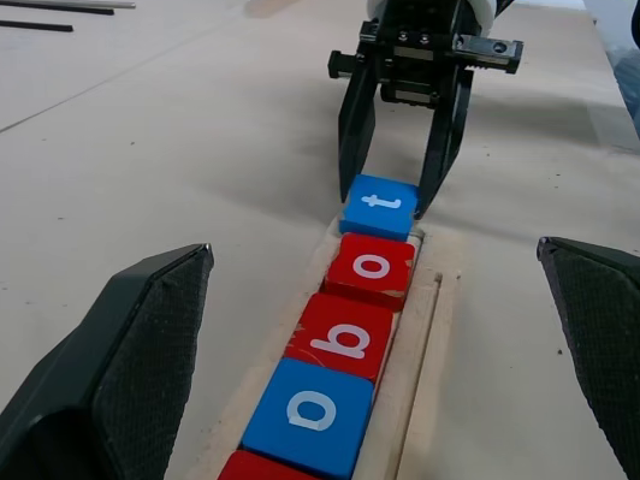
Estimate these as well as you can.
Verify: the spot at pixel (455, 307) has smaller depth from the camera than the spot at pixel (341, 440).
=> no
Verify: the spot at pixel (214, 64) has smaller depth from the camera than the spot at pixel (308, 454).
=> no
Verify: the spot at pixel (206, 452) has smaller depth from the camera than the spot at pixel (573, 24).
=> yes
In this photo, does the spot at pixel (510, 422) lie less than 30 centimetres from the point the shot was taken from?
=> yes
